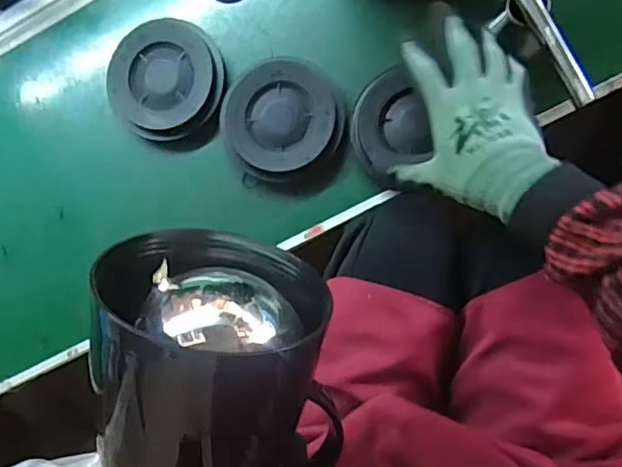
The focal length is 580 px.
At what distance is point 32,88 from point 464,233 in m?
0.495

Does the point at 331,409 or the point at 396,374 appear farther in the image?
the point at 396,374

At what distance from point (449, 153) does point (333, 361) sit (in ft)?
0.666

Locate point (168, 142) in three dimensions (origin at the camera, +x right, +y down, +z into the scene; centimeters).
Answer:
(-14.8, -9.3, 60.2)

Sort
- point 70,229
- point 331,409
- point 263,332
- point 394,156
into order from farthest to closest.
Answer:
point 70,229 > point 394,156 > point 331,409 > point 263,332

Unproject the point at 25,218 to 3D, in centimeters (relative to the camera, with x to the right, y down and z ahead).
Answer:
(-32.1, -1.7, 63.8)

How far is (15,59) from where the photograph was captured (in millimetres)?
654

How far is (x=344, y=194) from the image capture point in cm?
59.7

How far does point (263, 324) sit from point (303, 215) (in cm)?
27.8

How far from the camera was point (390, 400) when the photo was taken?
1.593 feet

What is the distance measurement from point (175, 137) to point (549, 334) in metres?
0.400

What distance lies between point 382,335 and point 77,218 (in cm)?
36.2

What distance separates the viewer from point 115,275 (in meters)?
0.317

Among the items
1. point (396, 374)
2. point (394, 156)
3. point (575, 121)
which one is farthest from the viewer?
point (575, 121)

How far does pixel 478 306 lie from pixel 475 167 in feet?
0.489

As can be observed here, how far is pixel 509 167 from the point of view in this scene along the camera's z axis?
1.444 ft

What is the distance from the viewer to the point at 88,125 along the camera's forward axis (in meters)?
0.641

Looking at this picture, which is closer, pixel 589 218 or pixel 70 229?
pixel 589 218

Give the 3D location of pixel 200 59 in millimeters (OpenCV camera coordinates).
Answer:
(-112, -174, 596)

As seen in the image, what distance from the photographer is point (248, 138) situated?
58.1 cm

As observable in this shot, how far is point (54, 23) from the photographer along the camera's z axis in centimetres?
65.6

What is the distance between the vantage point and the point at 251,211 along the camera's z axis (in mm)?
608

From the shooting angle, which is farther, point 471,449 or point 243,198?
point 243,198
